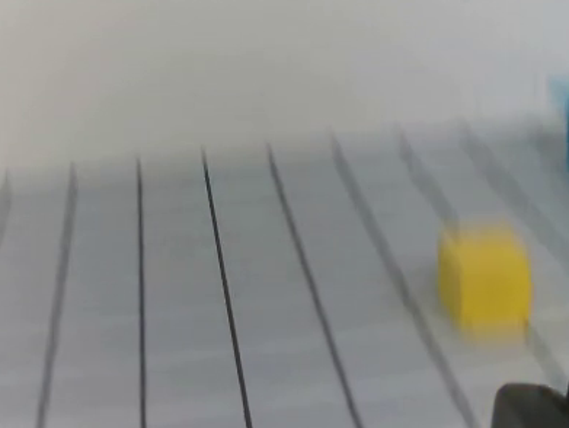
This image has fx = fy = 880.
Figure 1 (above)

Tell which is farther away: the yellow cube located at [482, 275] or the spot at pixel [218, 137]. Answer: spot at pixel [218, 137]
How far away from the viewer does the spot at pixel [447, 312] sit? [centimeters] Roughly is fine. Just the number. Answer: 48
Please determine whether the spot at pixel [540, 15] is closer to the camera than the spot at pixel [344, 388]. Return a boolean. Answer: False
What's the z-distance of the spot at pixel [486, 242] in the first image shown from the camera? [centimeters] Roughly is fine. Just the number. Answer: 47
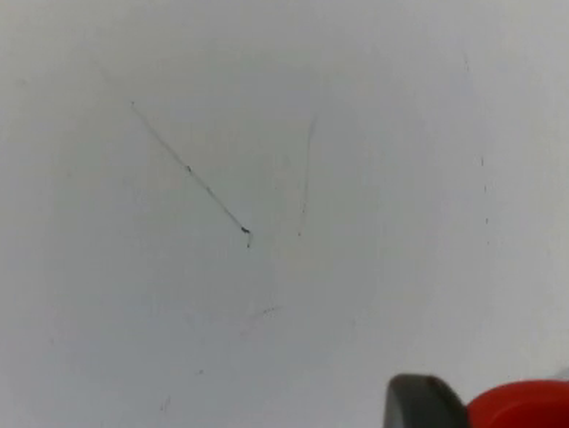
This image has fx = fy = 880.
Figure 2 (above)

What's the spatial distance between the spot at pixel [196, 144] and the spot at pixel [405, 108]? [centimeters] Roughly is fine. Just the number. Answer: 14
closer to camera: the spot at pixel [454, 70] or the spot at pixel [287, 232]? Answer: spot at pixel [287, 232]
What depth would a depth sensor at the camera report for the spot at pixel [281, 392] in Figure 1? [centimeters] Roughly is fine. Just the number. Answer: 43
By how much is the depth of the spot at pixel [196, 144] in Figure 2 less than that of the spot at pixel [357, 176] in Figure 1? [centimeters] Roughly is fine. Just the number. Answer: 26
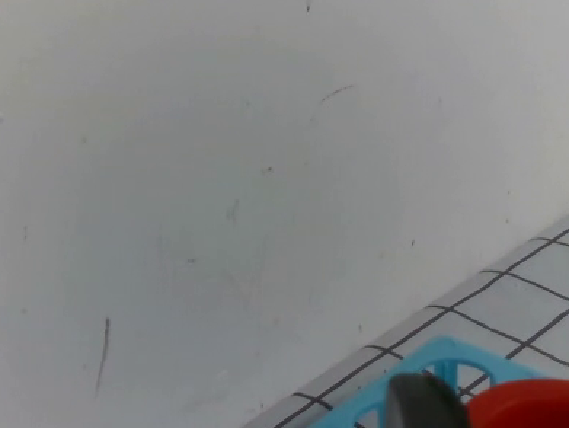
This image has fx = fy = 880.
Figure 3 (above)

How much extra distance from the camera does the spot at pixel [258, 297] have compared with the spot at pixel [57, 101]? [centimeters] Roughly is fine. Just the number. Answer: 9
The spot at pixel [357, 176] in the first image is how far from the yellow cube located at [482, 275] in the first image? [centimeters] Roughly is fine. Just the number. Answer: 20
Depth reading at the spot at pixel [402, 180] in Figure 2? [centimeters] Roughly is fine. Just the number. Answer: 49
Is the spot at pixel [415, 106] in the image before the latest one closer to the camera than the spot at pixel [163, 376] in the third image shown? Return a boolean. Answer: False
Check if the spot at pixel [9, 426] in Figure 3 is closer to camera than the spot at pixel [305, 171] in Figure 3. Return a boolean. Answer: True
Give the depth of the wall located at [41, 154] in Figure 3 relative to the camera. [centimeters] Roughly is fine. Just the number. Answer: 27
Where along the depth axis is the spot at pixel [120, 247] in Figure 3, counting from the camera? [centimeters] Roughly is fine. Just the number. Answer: 30
